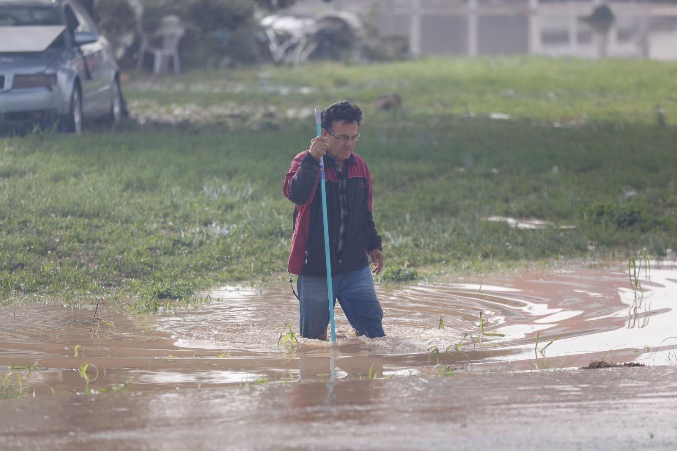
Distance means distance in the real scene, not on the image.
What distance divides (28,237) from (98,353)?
542 centimetres

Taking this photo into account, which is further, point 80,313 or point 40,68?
point 40,68

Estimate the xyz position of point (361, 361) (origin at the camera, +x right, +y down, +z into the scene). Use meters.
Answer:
(0.13, 0.79, 10.62)

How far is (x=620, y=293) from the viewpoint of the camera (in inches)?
573

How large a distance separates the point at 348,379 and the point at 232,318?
3.63 metres

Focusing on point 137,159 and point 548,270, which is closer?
point 548,270

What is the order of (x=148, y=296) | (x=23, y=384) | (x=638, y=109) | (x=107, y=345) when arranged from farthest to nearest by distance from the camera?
1. (x=638, y=109)
2. (x=148, y=296)
3. (x=107, y=345)
4. (x=23, y=384)

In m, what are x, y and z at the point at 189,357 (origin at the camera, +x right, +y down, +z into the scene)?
(-0.86, 0.77, 10.65)

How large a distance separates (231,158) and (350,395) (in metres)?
14.5

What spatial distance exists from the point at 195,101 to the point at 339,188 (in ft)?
79.0

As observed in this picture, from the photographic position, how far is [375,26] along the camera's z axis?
6869 cm

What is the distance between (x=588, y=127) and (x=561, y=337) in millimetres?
17511

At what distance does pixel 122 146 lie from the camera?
22984 millimetres

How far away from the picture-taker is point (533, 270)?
16516 millimetres

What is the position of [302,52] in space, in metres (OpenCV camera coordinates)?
(-1.16, -5.61, 59.59)

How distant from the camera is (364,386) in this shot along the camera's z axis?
29.7 ft

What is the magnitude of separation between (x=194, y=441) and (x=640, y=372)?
309cm

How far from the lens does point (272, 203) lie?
1936 centimetres

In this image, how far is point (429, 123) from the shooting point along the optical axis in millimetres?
30172

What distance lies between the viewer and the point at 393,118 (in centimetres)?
3123

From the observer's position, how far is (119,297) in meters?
14.1

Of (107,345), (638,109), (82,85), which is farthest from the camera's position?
(638,109)
